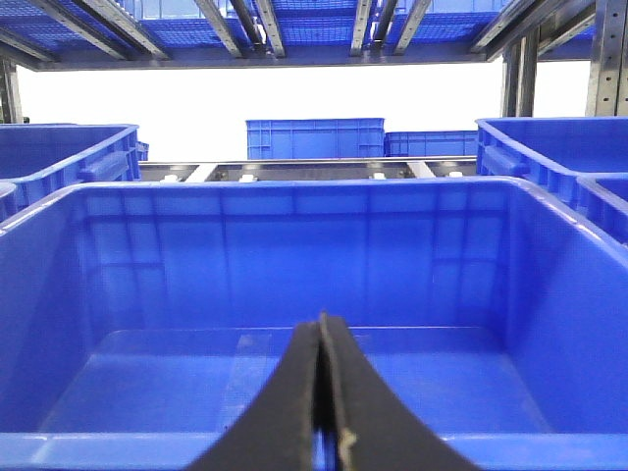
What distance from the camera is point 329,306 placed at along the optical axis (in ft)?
1.632

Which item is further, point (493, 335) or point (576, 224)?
point (493, 335)

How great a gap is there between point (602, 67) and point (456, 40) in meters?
0.823

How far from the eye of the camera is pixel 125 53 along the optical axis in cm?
201.2

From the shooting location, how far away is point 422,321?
1.648ft

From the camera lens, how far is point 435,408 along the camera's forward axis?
16.03 inches

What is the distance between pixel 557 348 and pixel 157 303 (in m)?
0.370

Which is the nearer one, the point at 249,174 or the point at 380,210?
the point at 380,210

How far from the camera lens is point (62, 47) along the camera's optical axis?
2005 mm

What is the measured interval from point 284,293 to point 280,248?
51 millimetres

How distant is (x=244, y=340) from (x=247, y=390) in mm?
71

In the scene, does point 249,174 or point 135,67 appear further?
point 135,67

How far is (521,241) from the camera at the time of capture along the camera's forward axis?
43.1 centimetres

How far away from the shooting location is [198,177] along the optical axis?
105.0 cm

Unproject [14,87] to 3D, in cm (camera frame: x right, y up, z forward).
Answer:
(-121.7, 56.0, 200.0)

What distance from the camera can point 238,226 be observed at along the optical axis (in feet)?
1.532

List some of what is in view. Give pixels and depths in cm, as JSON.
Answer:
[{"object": "box", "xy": [295, 187], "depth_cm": 45.2}]

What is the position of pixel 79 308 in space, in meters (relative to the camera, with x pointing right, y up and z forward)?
(-0.217, -0.079, 0.457)
